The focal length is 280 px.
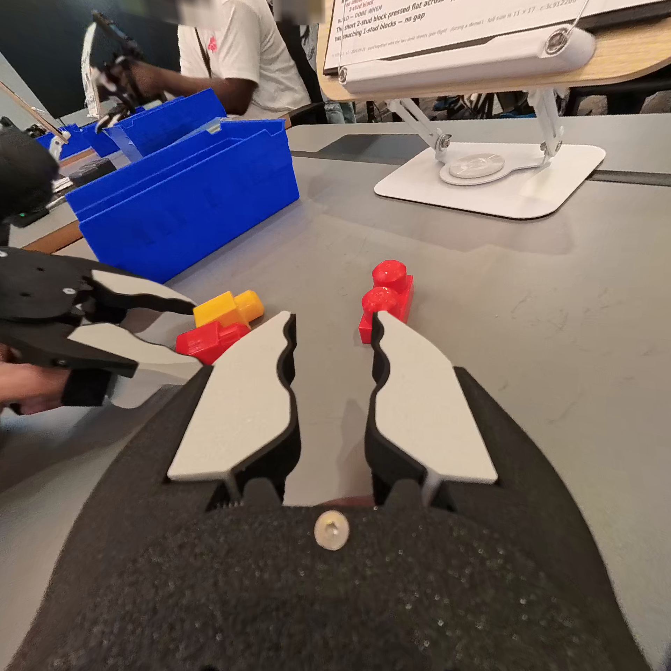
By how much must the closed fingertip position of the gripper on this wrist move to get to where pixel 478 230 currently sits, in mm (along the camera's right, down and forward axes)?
(146, -97, 142)

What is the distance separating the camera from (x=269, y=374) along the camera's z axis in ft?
0.291

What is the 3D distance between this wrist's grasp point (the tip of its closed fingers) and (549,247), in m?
0.223

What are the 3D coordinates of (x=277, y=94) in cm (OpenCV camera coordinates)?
(-22.7, -94.6, 110.5)

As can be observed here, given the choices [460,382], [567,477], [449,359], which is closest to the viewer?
[460,382]

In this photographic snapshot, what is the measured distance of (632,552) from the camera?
0.118 metres

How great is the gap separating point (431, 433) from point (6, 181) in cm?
21.3

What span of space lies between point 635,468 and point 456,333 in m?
0.113

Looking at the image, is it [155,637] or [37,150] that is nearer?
[155,637]

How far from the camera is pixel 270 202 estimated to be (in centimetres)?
42.1

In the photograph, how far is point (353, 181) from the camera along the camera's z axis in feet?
1.455

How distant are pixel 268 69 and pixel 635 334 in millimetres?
1393

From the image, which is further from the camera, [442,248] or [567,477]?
[442,248]

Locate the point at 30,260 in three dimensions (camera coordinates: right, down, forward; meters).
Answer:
(-0.207, -0.051, 0.191)

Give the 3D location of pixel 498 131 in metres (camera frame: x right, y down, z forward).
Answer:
(0.248, -0.311, 0.430)

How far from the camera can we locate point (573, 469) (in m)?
0.141

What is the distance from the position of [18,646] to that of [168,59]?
14.360 feet

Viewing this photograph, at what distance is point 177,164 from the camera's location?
18.91 inches

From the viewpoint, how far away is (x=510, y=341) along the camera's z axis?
19.6 cm

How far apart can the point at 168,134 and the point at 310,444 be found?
3.220 feet

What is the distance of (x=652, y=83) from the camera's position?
1084 millimetres

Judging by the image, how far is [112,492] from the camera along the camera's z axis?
5.8 cm

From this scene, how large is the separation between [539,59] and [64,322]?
0.351 m

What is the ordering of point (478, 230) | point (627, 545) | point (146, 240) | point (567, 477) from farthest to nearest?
1. point (146, 240)
2. point (478, 230)
3. point (567, 477)
4. point (627, 545)

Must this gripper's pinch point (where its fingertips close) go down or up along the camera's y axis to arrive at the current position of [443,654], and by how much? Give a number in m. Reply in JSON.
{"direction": "down", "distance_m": 0.052}

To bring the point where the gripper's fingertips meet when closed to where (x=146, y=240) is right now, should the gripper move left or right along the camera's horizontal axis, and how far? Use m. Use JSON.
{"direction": "left", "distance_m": 0.226}

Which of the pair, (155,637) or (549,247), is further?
(549,247)
